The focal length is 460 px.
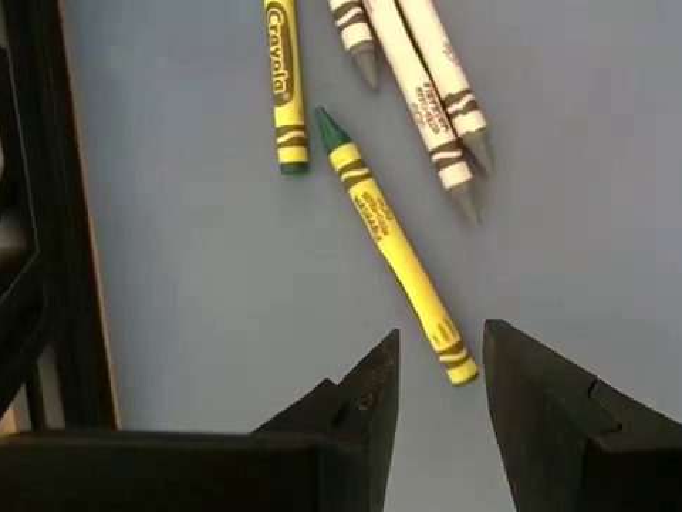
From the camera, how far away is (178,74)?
15.7cm

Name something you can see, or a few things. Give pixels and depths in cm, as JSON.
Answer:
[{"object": "yellow crayon", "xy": [391, 256], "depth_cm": 13.8}]

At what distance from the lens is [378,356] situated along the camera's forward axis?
0.083 m

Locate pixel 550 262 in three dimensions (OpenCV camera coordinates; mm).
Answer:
(62, 2, 130)

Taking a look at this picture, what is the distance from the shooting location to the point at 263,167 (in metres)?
0.152

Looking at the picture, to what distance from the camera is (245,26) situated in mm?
149

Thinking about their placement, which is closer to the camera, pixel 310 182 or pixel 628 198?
pixel 628 198

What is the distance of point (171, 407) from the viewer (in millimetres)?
173

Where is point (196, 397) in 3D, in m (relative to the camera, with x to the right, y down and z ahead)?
(-0.051, 0.051, 0.169)

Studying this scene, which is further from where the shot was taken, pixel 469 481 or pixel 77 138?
pixel 77 138

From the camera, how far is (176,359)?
170 millimetres

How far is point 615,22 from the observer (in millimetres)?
119

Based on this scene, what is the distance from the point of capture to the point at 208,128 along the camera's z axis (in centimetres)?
15.6

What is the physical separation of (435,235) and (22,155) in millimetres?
131

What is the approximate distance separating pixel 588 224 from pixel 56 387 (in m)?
0.178

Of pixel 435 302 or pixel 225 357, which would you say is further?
pixel 225 357

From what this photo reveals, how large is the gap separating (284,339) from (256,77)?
0.085 meters

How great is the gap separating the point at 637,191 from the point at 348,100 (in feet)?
0.290
